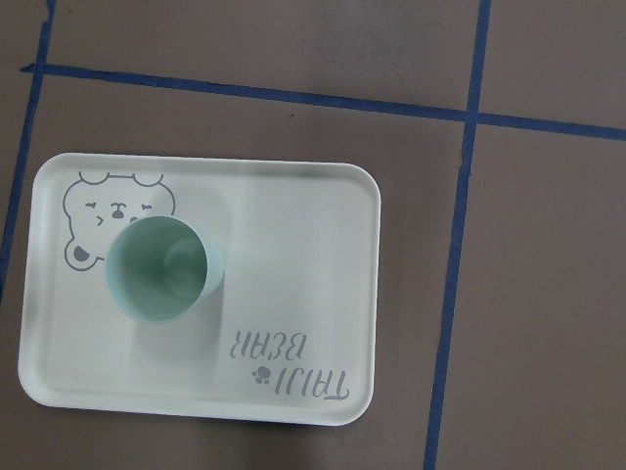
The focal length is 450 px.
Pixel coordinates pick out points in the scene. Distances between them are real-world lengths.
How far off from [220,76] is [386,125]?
0.159 meters

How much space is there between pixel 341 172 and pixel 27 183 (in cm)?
28.9

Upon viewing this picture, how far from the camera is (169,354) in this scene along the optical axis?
39.9 cm

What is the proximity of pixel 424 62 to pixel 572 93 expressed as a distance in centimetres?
13.5

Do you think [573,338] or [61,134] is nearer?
[573,338]

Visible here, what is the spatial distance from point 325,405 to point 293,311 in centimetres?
8.5

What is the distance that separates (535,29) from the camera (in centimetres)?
40.7

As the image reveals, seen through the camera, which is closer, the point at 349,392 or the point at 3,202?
the point at 349,392

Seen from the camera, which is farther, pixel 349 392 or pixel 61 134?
pixel 61 134

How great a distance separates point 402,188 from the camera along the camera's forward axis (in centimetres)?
40.2

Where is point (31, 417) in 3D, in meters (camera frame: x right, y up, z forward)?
(-0.252, -0.164, 0.402)

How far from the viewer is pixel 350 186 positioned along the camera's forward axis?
401mm

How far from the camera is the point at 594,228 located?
394 mm

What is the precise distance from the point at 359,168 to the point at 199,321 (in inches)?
7.69

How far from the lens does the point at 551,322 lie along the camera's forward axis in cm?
39.0

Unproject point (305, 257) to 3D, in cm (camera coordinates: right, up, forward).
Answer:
(-0.8, -2.1, 40.0)

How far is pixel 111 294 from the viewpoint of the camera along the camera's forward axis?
325 mm

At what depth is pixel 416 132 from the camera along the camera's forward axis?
40.5cm

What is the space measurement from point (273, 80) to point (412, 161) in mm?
146

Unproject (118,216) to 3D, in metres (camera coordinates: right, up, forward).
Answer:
(-0.177, 0.015, 0.409)

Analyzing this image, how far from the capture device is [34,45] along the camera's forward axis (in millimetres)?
425
